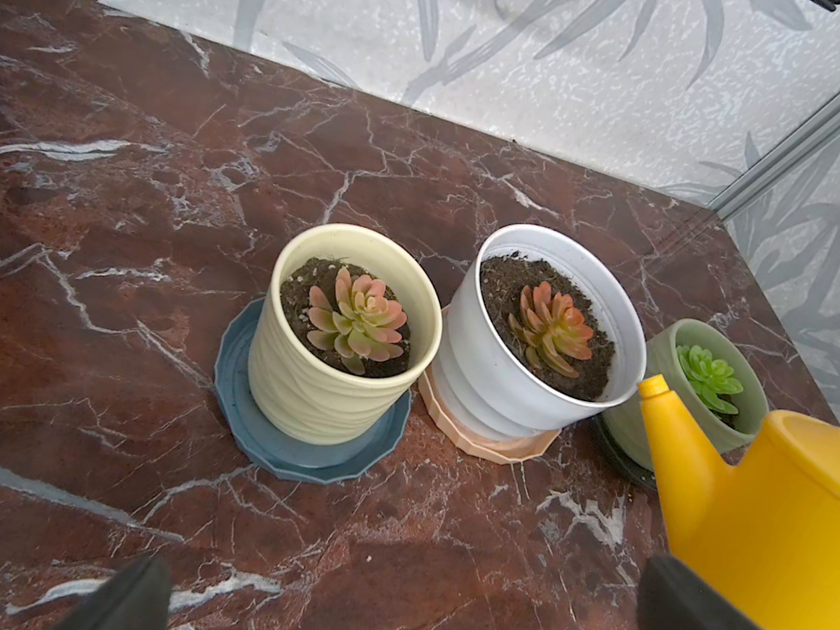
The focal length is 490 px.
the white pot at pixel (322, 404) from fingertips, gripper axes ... Left by 4.2 cm; down by 7.8 cm; forward by 15.4 cm.
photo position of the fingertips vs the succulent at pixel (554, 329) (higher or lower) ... Lower.
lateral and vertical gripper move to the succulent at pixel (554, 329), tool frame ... Right by 10.4 cm; down by 7.1 cm.
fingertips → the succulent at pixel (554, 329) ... 25.5 cm.
